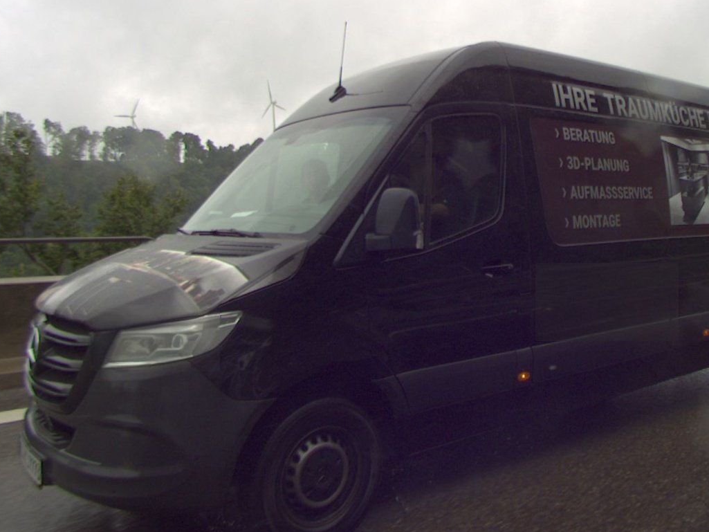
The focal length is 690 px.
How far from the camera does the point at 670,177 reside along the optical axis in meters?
4.83

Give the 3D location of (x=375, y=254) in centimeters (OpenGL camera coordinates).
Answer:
(11, 5, -347)

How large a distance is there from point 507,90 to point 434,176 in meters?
0.82

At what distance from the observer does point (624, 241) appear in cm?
436

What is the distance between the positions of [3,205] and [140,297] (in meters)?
11.4

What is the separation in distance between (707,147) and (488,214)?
89.7 inches

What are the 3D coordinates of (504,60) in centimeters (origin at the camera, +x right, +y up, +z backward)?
(92, 120, -403)

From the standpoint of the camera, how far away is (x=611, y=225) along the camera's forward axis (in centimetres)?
435

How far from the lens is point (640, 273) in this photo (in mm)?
4587

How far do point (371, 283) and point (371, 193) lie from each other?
83.4 inches

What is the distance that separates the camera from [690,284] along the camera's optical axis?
15.6ft

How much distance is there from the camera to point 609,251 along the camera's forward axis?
429cm

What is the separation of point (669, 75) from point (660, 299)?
165cm

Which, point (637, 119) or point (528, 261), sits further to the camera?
point (637, 119)

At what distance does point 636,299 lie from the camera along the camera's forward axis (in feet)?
14.7

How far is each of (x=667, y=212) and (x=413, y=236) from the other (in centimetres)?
241

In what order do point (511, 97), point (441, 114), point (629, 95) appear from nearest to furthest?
1. point (441, 114)
2. point (511, 97)
3. point (629, 95)

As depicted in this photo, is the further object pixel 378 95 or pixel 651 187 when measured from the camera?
pixel 651 187

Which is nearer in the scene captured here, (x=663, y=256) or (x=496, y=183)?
(x=496, y=183)

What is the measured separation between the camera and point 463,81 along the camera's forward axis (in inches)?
153

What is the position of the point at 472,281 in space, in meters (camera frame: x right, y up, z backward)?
(0.63, -0.08, -3.62)

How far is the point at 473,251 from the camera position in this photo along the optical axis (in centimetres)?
359

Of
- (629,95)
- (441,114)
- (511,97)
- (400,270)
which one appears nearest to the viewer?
(400,270)
